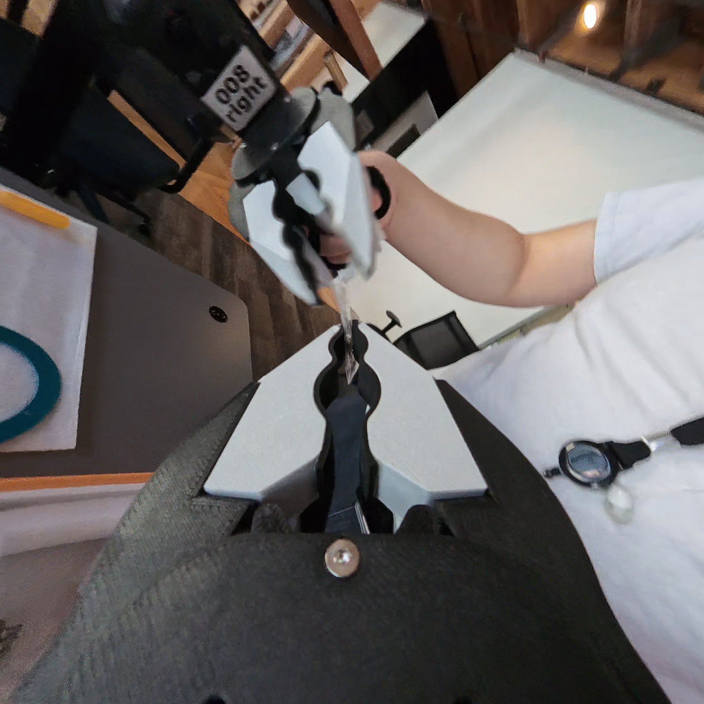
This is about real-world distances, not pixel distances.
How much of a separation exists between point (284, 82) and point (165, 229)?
2.410m

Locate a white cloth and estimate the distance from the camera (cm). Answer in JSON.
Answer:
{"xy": [41, 304], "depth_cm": 30.2}

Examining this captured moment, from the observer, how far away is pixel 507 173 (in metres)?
2.719

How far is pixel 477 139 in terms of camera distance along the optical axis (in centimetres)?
307.8

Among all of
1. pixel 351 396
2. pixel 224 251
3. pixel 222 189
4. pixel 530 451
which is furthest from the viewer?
pixel 222 189

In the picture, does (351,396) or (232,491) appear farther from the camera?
(351,396)

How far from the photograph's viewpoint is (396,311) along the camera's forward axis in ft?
9.636

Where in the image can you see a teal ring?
[41,384]

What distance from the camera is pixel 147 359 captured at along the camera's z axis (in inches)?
14.33

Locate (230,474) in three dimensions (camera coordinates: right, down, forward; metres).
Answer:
(-0.028, 0.028, 0.068)

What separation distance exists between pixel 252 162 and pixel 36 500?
0.247 m

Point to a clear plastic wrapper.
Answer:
(347,335)

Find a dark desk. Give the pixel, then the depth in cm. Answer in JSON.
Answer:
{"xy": [160, 343], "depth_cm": 39.1}

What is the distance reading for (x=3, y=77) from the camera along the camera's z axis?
723mm

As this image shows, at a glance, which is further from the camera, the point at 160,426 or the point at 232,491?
the point at 160,426

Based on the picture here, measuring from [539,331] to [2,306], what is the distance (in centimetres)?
52.6

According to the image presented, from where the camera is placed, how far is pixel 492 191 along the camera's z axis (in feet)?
9.035

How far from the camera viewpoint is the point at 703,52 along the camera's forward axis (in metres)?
2.106

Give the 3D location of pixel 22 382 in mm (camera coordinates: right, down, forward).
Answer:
(-286, 27, 256)

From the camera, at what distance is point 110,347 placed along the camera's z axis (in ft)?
1.101

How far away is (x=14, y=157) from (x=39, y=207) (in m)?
0.523
